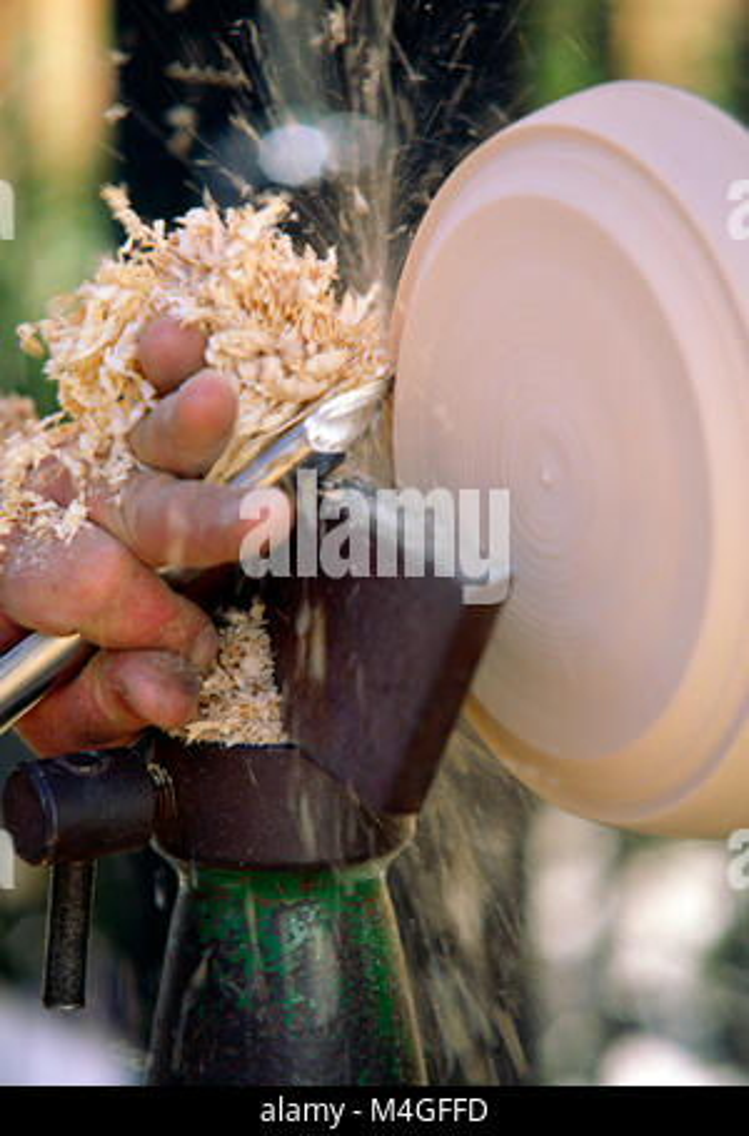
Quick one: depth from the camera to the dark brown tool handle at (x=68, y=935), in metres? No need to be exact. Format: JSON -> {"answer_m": 0.60}
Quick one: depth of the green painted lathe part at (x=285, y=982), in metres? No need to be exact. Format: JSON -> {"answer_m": 0.58}
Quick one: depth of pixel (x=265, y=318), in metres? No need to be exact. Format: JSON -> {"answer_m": 0.58}
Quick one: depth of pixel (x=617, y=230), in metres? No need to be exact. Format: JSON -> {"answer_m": 0.53}
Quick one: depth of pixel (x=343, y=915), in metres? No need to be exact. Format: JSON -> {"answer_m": 0.59}
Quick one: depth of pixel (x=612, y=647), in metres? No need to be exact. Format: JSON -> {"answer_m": 0.55}
